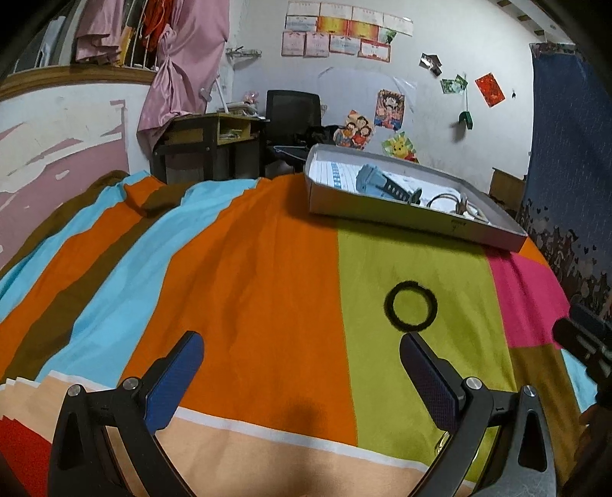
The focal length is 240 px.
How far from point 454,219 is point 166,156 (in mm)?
1215

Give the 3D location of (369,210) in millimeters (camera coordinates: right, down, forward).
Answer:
(72, -60, 241)

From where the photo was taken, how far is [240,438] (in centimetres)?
12.0

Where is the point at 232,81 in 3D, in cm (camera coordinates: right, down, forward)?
(-63.0, -167.3, 157.8)

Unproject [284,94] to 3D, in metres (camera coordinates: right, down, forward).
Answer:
(-0.148, -1.385, 1.529)

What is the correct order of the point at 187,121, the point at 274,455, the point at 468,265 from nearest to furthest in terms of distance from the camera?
the point at 274,455
the point at 468,265
the point at 187,121

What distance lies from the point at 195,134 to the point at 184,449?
1.097 metres

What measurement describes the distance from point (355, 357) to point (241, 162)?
2.204 m

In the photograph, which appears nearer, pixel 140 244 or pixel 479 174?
pixel 140 244

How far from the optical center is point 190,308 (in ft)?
0.647

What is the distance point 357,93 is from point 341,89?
0.146 metres

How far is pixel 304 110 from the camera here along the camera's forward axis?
1596 millimetres

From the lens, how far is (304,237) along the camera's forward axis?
243mm

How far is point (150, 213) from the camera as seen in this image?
0.538 metres

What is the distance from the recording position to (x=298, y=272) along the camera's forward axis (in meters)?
0.221

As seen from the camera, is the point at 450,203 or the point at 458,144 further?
the point at 458,144

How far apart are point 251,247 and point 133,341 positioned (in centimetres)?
15.6

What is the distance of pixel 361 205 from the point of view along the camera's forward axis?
23.8 cm

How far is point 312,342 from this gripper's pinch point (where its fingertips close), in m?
0.060

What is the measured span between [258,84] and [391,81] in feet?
3.881

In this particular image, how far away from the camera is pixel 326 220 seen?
0.844 feet

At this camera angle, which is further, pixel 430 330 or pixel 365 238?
pixel 365 238

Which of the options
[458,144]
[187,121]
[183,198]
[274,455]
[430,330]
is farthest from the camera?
[458,144]

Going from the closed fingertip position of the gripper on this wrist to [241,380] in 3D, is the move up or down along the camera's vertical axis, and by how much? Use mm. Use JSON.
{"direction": "down", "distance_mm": 48}

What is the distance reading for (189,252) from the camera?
25.1 cm

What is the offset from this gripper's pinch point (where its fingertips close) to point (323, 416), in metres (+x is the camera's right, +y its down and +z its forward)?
(0.015, 0.072, 0.012)

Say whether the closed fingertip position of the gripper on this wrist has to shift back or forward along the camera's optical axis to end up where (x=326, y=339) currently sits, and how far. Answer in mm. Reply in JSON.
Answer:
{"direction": "forward", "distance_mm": 57}
